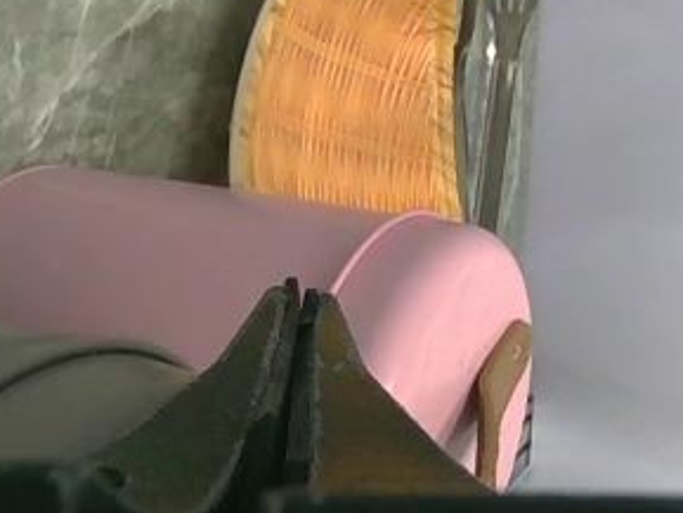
- What's the camera depth reading for the spot at pixel 62,159 (cm)?
- 32.7 cm.
- what depth is the woven fan-shaped tray at 367,50 at
(Unit: cm)
- 48.5 cm.
- Let me know the depth of the spot at pixel 194,43. (Unit: cm)
- 37.9 cm.
